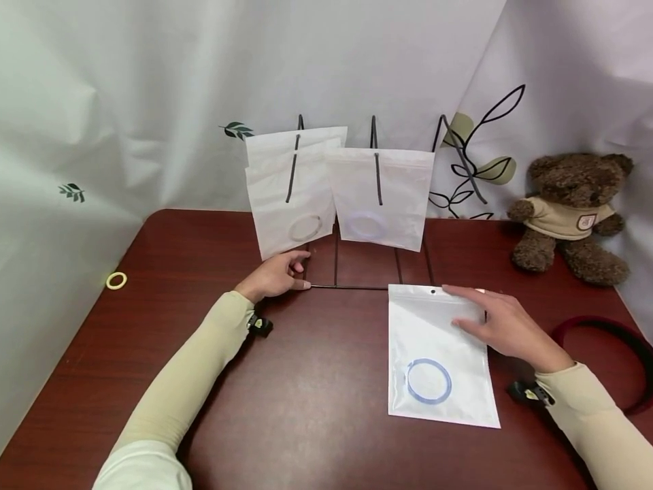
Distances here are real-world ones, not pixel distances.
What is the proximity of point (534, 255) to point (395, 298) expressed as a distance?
27.9 cm

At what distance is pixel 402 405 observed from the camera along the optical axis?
479 millimetres

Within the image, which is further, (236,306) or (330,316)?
(330,316)

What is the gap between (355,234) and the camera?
0.631m

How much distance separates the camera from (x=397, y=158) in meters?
0.449

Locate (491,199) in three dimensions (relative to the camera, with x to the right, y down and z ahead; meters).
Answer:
(0.365, -0.110, 0.694)

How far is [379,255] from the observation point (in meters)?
0.669

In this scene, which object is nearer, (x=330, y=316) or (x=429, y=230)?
(x=330, y=316)

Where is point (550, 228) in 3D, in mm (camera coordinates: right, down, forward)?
(447, -37, 630)

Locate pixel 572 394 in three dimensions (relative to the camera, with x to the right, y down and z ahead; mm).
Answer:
(309, 208, 396)

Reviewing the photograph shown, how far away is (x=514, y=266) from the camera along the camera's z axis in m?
0.635

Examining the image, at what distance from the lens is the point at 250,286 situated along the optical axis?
1.674 feet

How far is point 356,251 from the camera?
67.8 centimetres

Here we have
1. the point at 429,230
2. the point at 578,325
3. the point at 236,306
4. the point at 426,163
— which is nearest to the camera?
the point at 426,163

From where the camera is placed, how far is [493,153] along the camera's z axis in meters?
0.595

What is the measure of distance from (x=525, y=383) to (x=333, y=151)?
0.483 metres

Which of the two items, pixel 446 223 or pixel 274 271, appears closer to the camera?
pixel 274 271

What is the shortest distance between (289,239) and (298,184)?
0.135m

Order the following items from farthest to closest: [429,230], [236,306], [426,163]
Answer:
1. [429,230]
2. [236,306]
3. [426,163]

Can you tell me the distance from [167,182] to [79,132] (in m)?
0.190

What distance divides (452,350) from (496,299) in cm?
12.4

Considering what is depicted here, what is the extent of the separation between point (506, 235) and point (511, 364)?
1.119ft

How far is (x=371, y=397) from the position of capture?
0.487 metres
